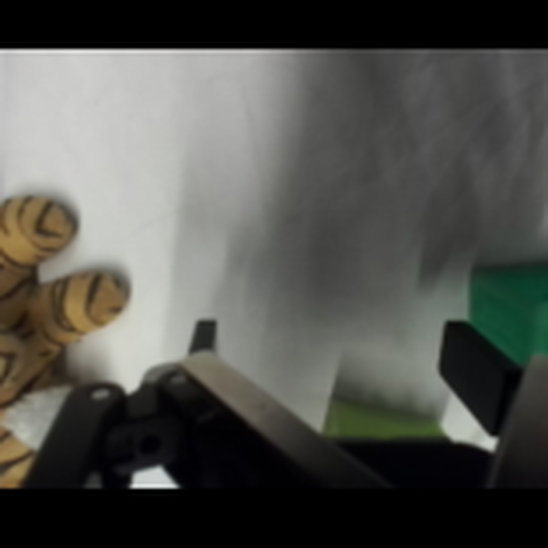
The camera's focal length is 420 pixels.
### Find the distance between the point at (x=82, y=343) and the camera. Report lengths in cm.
21 centimeters.

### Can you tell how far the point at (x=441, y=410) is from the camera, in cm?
21 centimeters.

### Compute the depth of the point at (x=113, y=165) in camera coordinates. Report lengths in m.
0.19 meters.

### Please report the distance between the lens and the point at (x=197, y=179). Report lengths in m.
0.19 meters.

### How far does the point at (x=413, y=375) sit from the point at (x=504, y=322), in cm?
5 centimeters.

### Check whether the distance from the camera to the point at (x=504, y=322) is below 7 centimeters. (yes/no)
No.

